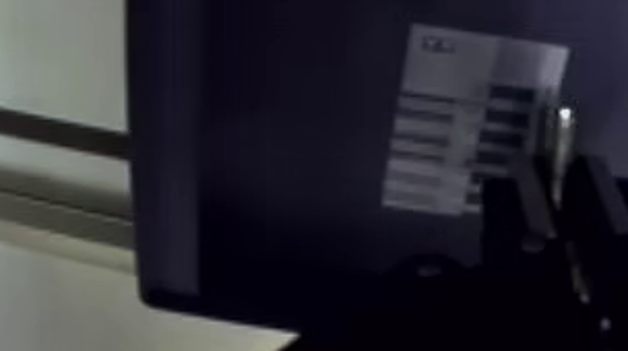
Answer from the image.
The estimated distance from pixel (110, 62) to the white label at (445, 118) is 8.5 cm.
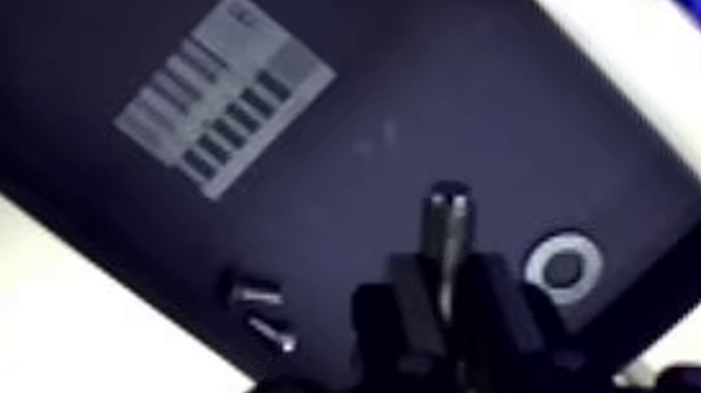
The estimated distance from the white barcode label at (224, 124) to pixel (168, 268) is 4.7 cm.
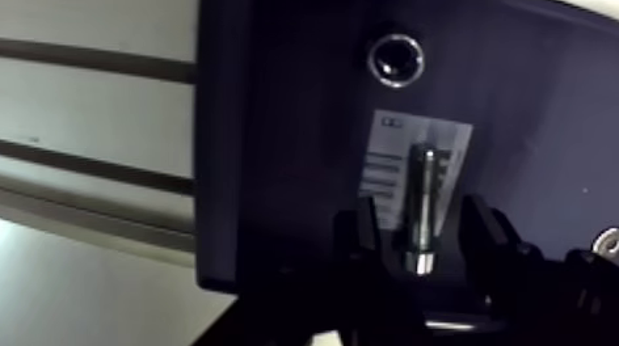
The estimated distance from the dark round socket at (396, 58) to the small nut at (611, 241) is 13.1 cm.
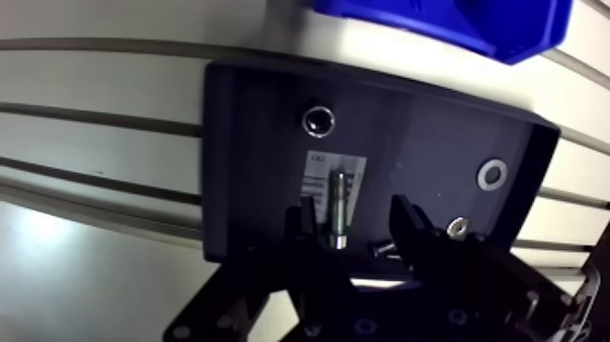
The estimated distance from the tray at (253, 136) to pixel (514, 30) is 15.4 cm.
